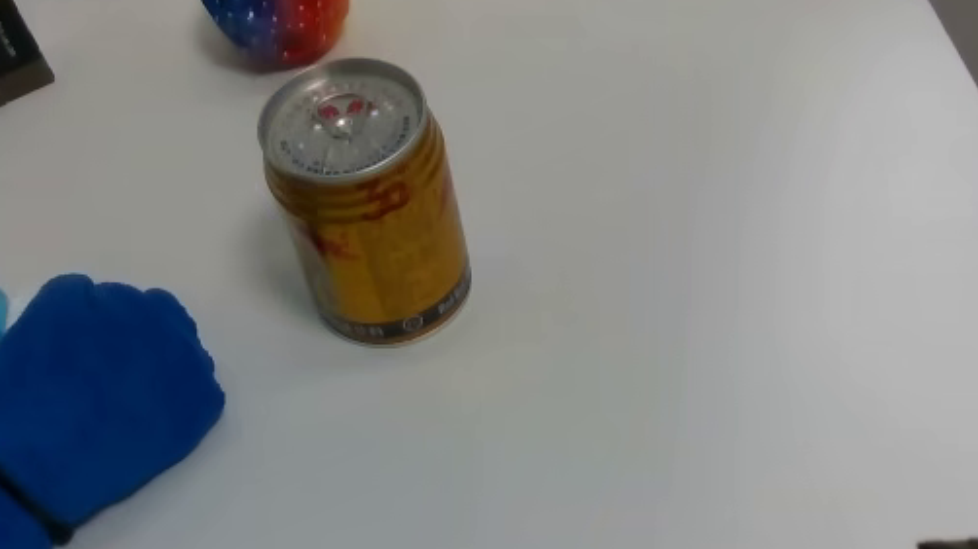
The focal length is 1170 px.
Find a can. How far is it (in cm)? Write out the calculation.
Pixel: (367, 205)
Edges: (317, 64), (425, 333)
Apparent size = √((425 - 317)² + (333 - 64)²) = 290 px
True size ≈ 10.9 cm
Depth = focal length · true size / apparent size = 1170 · 10.9 / 290 = 44.0 cm
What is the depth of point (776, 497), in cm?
41.6
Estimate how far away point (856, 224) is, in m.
0.491
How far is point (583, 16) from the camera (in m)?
0.595
